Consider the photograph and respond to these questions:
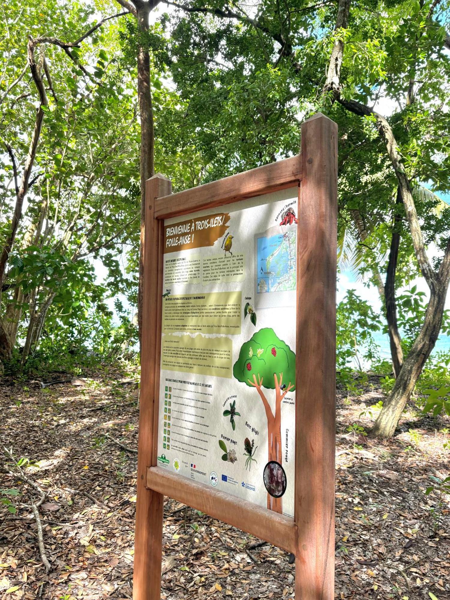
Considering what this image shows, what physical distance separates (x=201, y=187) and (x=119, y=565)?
2405 millimetres

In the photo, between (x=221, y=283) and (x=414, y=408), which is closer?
(x=221, y=283)

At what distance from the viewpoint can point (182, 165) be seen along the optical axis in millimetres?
9883

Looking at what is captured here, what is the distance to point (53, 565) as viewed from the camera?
2.69m

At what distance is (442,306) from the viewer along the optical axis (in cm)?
521

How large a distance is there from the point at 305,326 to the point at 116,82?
23.2ft

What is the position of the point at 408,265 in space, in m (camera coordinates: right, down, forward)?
(4.88, -0.93, 11.41)

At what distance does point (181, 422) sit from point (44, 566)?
1548 mm

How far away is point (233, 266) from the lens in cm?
181

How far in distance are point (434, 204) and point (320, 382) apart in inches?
293

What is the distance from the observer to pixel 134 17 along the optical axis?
317 inches

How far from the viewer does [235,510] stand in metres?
1.67

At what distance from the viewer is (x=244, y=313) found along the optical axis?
1.74m

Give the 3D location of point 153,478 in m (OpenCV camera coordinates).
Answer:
(-0.35, 0.87, 2.11)

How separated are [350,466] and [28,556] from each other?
2933 mm

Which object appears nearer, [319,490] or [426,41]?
[319,490]

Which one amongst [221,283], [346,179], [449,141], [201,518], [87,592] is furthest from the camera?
[346,179]

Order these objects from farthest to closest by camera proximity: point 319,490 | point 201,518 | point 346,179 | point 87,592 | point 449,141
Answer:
point 346,179 > point 449,141 > point 201,518 > point 87,592 > point 319,490

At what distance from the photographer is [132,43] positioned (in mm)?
6664

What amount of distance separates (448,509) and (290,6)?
6.99m

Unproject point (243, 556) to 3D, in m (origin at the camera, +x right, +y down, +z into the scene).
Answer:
(0.12, 1.71, 2.86)

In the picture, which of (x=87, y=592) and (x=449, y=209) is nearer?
(x=87, y=592)

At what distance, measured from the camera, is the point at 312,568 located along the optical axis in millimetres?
1435
